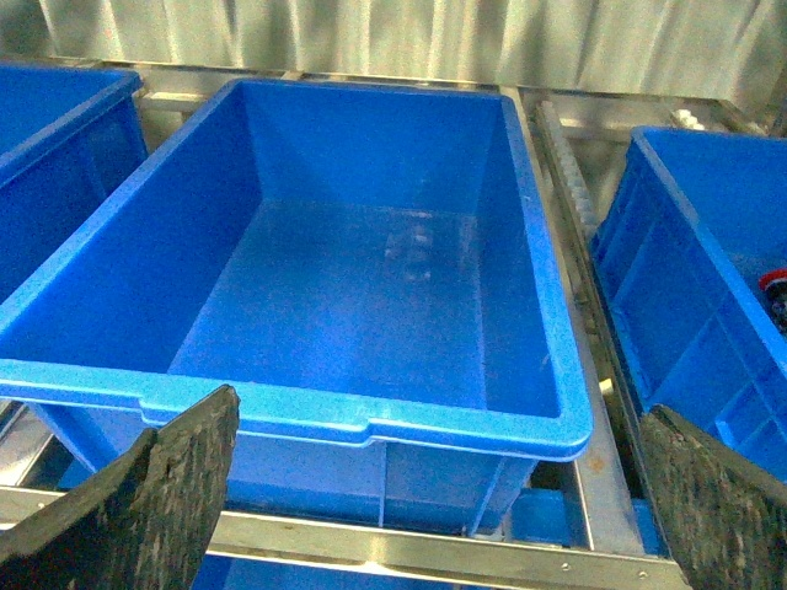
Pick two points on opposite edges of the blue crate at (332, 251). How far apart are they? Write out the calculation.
Real span ~ 35.1 cm
Edge pixels: (25, 284), (569, 319)
Span in pixels = sqrt((569 - 25)**2 + (319 - 284)**2) = 545 px
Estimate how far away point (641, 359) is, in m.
0.493
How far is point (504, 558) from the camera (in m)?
0.344
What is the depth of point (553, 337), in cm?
30.5
